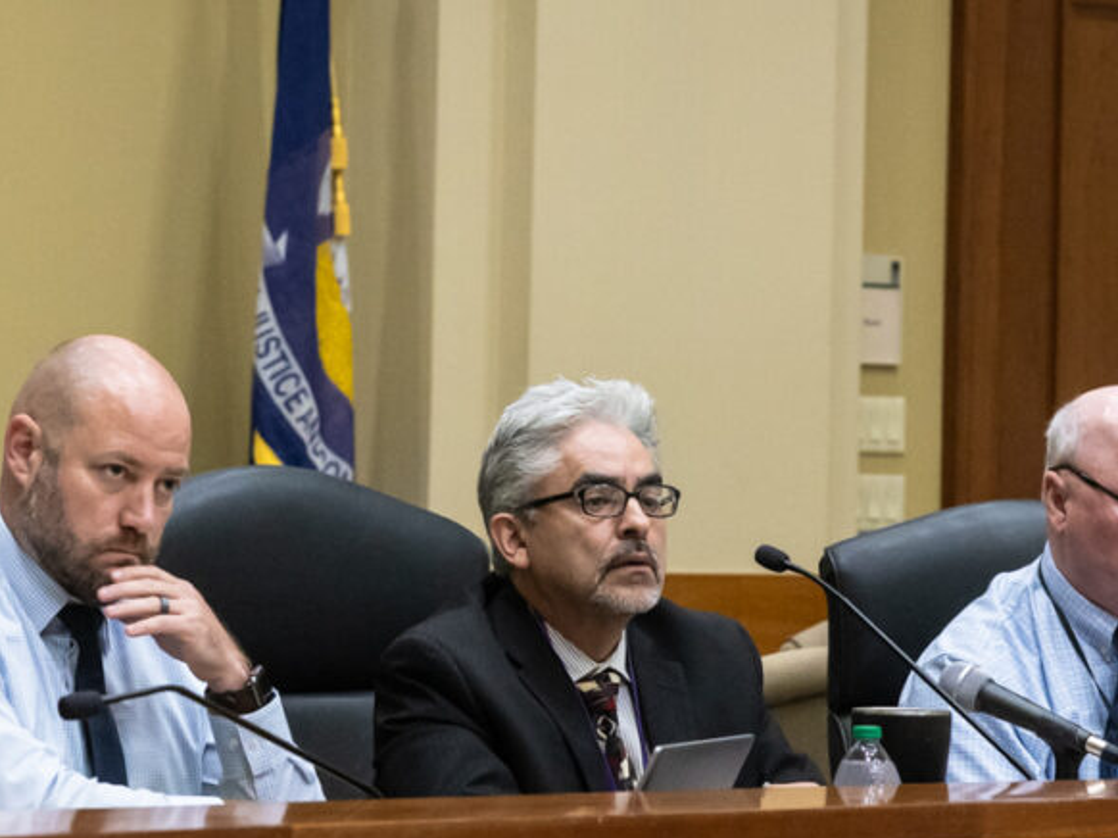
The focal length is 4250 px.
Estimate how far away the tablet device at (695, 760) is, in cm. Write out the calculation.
Edge pixels: (641, 775), (746, 762)
True span ≈ 9.1 cm
Span in the image = √((746 - 641)² + (775 - 762)²) = 106 px
Distance = focal length × true span / span in the image = 4250 × 9.1 / 106 = 364.9 cm
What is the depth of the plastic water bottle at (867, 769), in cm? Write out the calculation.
Edge pixels: (867, 724), (867, 805)
True span ≈ 8.1 cm
Span in the image = 805 - 724 = 81 px
Distance = focal length × true span / span in the image = 4250 × 8.1 / 81 = 425.0 cm
